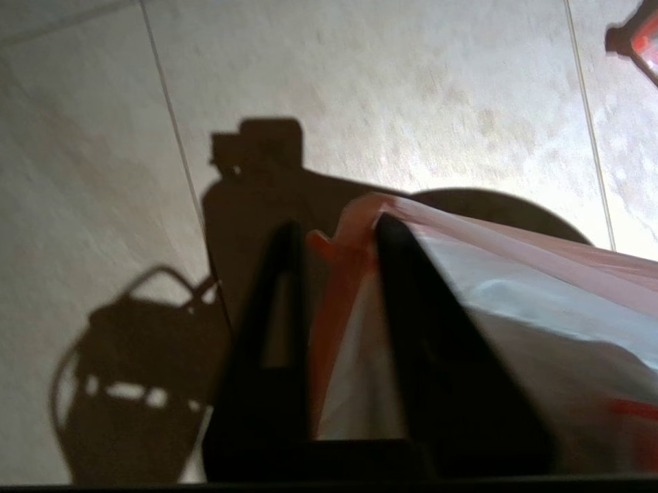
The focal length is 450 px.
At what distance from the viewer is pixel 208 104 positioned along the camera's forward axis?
349mm

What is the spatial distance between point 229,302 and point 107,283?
0.10 m

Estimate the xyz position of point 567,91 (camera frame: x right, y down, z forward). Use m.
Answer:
(0.176, -0.115, 0.343)

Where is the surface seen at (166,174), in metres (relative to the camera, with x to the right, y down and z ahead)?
(-0.132, -0.059, 0.354)

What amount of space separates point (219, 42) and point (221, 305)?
210 millimetres

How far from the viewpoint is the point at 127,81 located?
34.9 cm

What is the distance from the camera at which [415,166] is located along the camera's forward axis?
1.146 ft

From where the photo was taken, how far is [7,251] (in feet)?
1.18

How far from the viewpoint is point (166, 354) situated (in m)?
0.37

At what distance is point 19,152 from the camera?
0.35 m

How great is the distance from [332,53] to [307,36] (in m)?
0.02

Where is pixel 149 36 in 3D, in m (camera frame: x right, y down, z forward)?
(-0.144, -0.168, 0.346)

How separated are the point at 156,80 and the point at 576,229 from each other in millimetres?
349

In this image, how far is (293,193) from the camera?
0.35m

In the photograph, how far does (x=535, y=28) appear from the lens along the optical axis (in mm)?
339

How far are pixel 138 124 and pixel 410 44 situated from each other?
223 millimetres

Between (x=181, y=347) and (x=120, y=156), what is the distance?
0.546 feet

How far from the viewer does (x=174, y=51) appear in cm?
34.7
